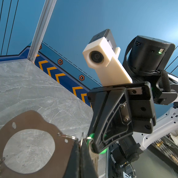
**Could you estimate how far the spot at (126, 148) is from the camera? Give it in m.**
Maybe 0.451 m.

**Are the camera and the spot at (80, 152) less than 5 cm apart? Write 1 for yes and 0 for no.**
0

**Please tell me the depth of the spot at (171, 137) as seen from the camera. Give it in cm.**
About 113.8 cm from the camera.

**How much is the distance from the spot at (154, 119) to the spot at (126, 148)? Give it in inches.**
Best guess: 13.7 in.

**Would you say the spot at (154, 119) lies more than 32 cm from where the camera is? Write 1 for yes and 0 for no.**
0

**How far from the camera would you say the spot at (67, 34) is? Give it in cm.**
About 68.0 cm.

